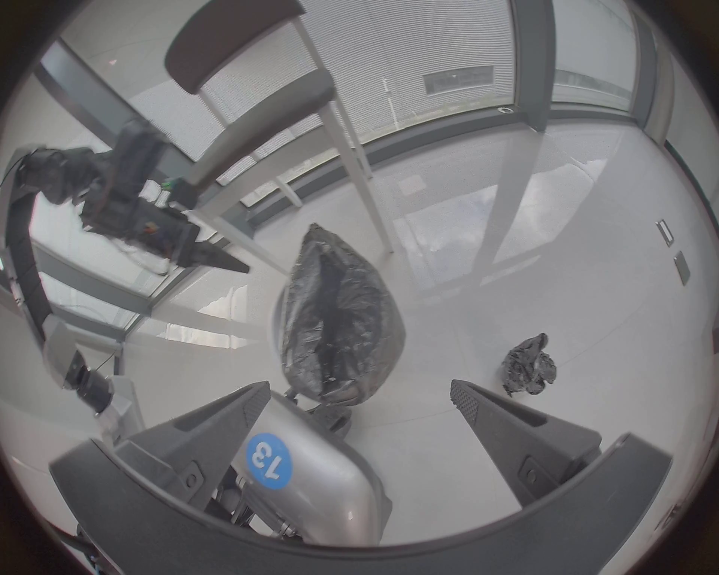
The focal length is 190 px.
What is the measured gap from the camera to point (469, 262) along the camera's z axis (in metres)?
0.465

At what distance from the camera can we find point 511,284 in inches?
15.97

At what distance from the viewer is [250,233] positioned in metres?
0.838

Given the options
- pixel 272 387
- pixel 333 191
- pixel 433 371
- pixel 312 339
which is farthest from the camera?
pixel 333 191

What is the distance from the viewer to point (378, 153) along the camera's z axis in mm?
685

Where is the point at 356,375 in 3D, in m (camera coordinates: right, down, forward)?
(-0.004, 0.111, 0.236)

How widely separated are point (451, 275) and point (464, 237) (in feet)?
0.399

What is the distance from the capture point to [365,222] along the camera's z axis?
63.3cm

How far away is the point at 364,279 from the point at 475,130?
34.85 inches

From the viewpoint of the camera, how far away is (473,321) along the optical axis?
0.419 m

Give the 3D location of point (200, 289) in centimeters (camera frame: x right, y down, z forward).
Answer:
(-88.0, 0.4, 88.3)

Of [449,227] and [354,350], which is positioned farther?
[449,227]

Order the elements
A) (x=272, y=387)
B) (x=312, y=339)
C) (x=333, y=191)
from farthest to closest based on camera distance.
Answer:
(x=333, y=191), (x=272, y=387), (x=312, y=339)

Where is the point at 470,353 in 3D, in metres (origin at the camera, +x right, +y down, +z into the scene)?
(0.259, 0.150, 0.399)

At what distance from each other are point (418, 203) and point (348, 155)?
1.238 ft

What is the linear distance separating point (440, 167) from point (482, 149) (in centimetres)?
20.8

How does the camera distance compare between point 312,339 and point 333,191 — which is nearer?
point 312,339

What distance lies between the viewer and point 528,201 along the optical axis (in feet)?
1.463

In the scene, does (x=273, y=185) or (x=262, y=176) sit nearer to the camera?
(x=262, y=176)

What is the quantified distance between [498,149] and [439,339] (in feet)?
2.452

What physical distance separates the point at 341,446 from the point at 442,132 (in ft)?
3.378

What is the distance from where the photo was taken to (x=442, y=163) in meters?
0.607

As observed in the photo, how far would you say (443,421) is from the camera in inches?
14.57
